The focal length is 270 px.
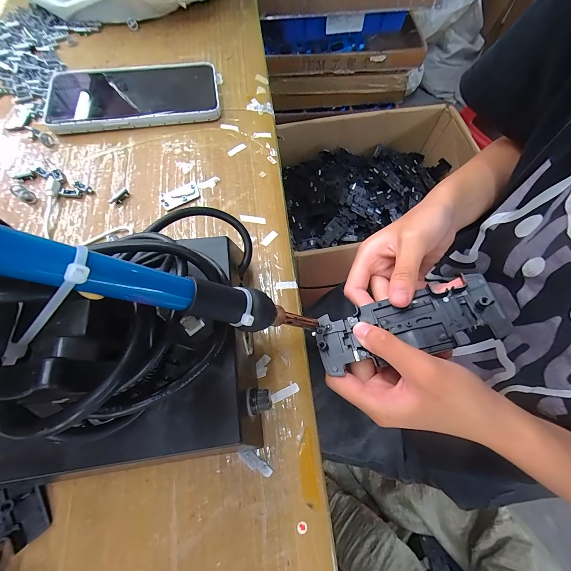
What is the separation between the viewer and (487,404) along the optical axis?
0.168 metres

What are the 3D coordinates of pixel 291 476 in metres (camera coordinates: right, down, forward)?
(0.004, 0.123, 0.177)

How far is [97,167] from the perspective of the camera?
0.255 m

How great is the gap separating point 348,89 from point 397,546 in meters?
1.133

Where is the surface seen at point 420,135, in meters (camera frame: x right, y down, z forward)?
(0.478, -0.531, 0.971)

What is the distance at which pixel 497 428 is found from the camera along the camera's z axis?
0.171 metres

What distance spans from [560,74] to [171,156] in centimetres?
32.5

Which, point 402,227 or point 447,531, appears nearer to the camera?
point 402,227

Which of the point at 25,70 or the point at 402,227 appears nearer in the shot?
the point at 402,227

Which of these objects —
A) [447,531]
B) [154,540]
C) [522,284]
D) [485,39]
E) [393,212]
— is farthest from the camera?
[485,39]

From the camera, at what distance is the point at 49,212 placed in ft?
0.782

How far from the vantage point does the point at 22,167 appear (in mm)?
250

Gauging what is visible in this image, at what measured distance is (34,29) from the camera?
1.049 ft

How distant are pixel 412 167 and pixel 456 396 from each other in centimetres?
98.2

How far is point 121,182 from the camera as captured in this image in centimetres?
24.9

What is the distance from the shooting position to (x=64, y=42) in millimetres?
318

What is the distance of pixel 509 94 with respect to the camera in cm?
24.9

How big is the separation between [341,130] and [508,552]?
1.110 metres

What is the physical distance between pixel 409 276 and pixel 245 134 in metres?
0.212

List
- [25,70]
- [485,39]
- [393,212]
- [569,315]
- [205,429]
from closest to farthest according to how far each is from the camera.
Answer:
[205,429]
[569,315]
[25,70]
[393,212]
[485,39]

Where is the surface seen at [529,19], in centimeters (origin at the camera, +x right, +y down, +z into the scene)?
(19.2, -21.0, 21.5)

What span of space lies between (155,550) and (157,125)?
0.340 meters

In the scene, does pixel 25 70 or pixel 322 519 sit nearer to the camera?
pixel 322 519
